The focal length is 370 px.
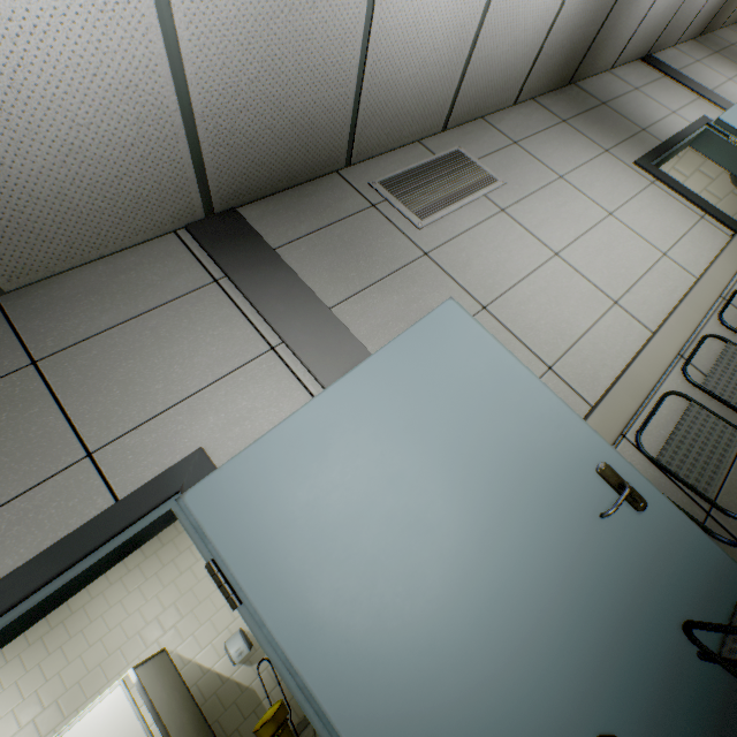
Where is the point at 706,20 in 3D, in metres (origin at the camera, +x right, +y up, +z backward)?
(4.81, 4.96, -5.25)

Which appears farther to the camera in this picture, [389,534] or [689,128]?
[689,128]

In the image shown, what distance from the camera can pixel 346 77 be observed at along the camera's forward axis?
1970 millimetres

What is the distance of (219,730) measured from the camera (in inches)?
184

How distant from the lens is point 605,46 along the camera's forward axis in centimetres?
373

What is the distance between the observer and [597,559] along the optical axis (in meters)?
1.38

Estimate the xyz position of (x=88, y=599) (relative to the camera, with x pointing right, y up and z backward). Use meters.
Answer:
(-3.84, -3.16, -5.05)

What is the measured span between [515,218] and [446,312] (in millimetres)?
1313

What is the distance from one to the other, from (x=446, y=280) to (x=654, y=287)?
1531 millimetres

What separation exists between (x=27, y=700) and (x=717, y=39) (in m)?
13.4

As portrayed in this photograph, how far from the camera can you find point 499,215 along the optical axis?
2.57 m

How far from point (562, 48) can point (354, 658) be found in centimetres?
458

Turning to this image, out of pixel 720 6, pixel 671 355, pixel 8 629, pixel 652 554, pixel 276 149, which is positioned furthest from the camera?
pixel 720 6

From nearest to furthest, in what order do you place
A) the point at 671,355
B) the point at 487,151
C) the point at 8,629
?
the point at 8,629, the point at 671,355, the point at 487,151

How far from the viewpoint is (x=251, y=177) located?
6.66 ft

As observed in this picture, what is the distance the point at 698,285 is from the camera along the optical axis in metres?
2.54

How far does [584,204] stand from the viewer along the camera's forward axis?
2.84 meters

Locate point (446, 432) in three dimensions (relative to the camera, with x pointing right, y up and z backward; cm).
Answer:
(32, -26, -151)

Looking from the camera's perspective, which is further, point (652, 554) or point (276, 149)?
point (276, 149)

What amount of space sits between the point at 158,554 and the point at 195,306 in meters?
5.27

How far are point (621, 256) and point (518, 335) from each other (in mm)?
1246

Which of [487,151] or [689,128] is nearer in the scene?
[487,151]

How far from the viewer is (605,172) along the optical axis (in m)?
3.13
